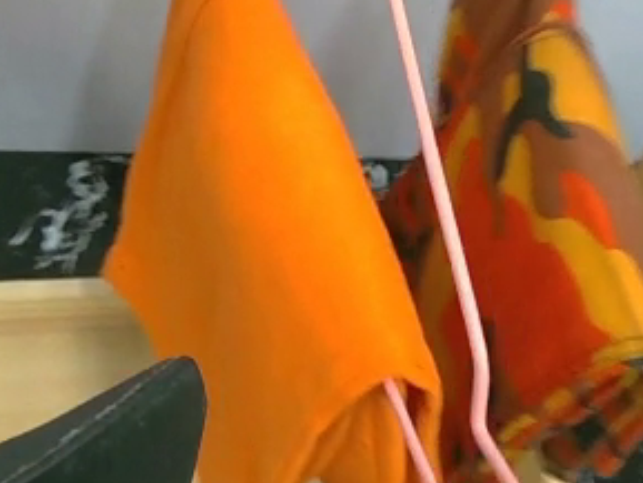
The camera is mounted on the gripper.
Does the point at (27, 152) appear deeper in the image than the point at (523, 25)?

yes

Does the point at (90, 150) appear deeper in the image than the point at (201, 221)?

yes

how far apart the point at (523, 25) and the point at (78, 212)
Tell me briefly.

About 0.430 meters.

Estimate the distance from the camera to the point at (41, 248). Tell me briefly.

Approximately 0.727 meters.

How far into the scene is the point at (150, 76), counting from the camera? Tell me briefly.

I'd estimate 0.721 meters.

what is distance of the point at (78, 212) to the camera
Tell me briefly.

Close to 0.751 meters.

